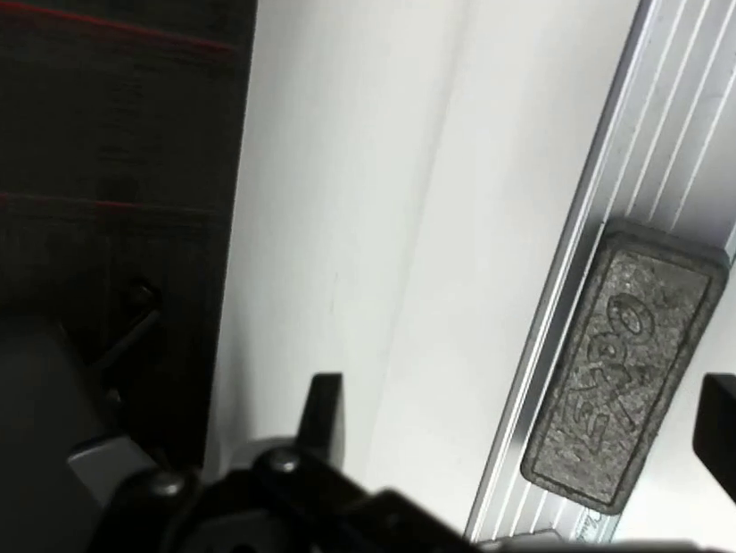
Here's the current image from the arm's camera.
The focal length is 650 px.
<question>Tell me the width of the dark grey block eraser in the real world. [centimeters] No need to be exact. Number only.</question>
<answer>5</answer>
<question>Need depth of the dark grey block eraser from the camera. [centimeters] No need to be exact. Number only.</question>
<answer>26</answer>
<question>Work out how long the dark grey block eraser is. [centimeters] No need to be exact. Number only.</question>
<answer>12</answer>
